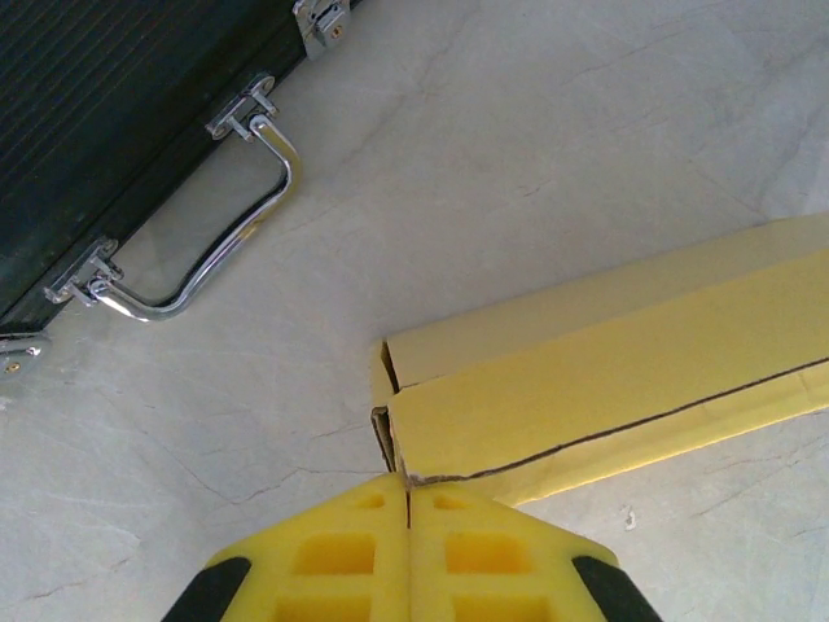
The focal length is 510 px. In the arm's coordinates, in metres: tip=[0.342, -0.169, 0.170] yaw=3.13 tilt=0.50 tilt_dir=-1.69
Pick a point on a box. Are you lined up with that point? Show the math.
Box: pixel (534, 395)
Going straight down, the gripper lands at: (391, 400)
Gap right in the picture ≈ 0.023 m
Gap up in the picture ≈ 0.019 m
Picture right, in the arm's axes = (cos(yaw), sin(yaw)) = (cos(3.13), sin(3.13)) = (-1.000, 0.012)
Picture up, in the arm's axes = (-sin(yaw), cos(yaw)) = (-0.012, -1.000)
Move = gap right * picture right + gap up * picture up = 0.023 * (-1.000, 0.012) + 0.019 * (-0.012, -1.000) = (-0.023, -0.019) m
New position = tip + move = (0.342, -0.169) + (-0.023, -0.019) = (0.319, -0.188) m
Distance to move = sqrt((-0.023)^2 + (-0.019)^2) = 0.030 m
Lined up (within 0.02 m)? 0.030 >= 0.02, so no
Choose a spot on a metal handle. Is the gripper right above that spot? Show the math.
Metal handle: pixel (105, 290)
Going straight down, the gripper lands at: (391, 400)
Gap right in the picture ≈ -0.121 m
Gap up in the picture ≈ 0.051 m
Picture right, in the arm's axes = (cos(yaw), sin(yaw)) = (cos(3.13), sin(3.13)) = (-1.000, 0.012)
Picture up, in the arm's axes = (-sin(yaw), cos(yaw)) = (-0.012, -1.000)
Move = gap right * picture right + gap up * picture up = -0.121 * (-1.000, 0.012) + 0.051 * (-0.012, -1.000) = (0.120, -0.052) m
New position = tip + move = (0.342, -0.169) + (0.120, -0.052) = (0.462, -0.221) m
Distance to move = sqrt(0.120^2 + (-0.052)^2) = 0.131 m
Lined up (within 0.02 m)? 0.131 >= 0.02, so no
